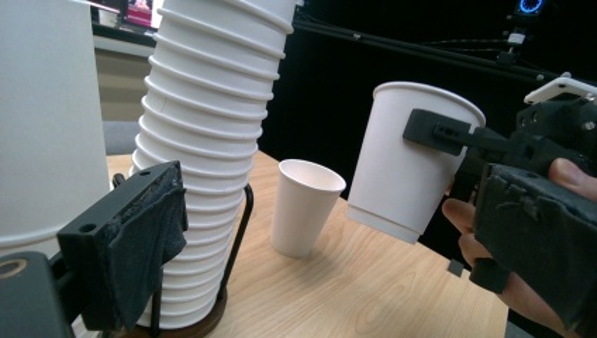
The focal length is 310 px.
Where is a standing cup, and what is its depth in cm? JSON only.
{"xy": [303, 206], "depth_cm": 36.8}
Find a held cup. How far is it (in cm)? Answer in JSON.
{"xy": [411, 165], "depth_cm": 22.3}
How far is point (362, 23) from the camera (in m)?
1.36
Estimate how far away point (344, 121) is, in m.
1.38
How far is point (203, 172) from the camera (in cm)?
19.9
